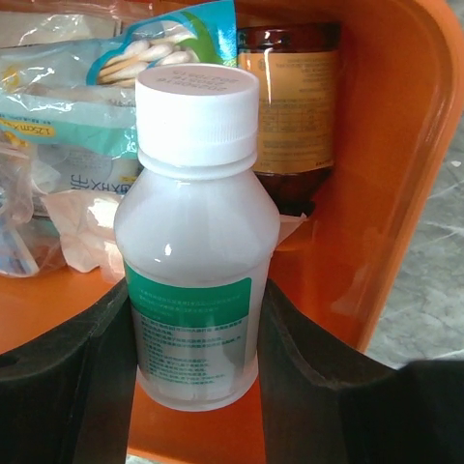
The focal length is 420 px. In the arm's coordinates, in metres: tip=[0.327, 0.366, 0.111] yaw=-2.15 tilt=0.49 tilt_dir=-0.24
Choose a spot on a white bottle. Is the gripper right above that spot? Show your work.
White bottle: at (198, 217)
Where the gripper would land: (200, 282)
Error right in the picture ≈ 0.009 m
Error up in the picture ≈ 0.041 m
Picture right, in the arm's axes = (cos(yaw), sin(yaw)) = (cos(-2.15), sin(-2.15)) = (-0.547, -0.837)
Picture up, in the arm's axes = (-sin(yaw), cos(yaw)) = (0.837, -0.547)
Move = error right × picture right + error up × picture up = 0.009 × (-0.547, -0.837) + 0.041 × (0.837, -0.547) = (0.029, -0.030) m
Goal = tip + move = (0.327, 0.366) + (0.029, -0.030) = (0.356, 0.336) m
Distance to move = √(0.029² + (-0.030)²) = 0.042 m
Lined up (within 0.02 m)? 0.042 ≥ 0.02, so no
